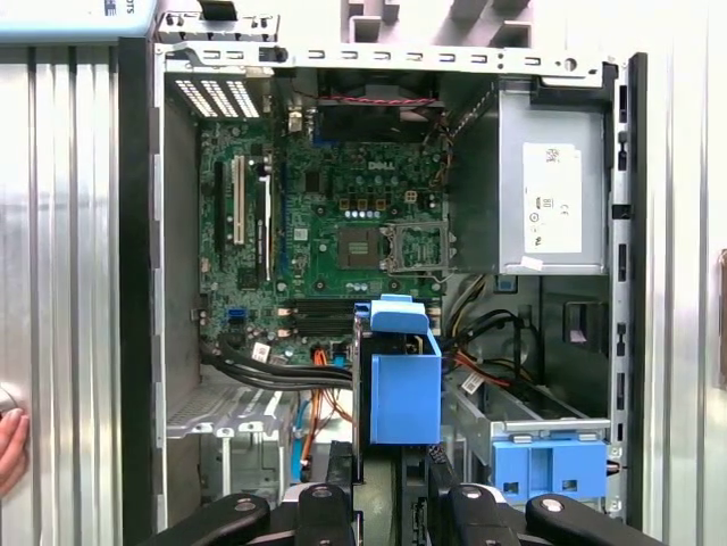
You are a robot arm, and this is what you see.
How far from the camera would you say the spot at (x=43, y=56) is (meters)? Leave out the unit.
0.453
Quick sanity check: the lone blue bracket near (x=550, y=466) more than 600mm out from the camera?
No
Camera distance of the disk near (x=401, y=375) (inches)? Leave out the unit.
5.1
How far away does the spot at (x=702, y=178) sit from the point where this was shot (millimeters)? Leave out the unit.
492
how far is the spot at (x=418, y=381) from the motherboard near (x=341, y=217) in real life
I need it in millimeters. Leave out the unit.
338
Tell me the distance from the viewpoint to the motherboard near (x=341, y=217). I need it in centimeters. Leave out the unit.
45.3
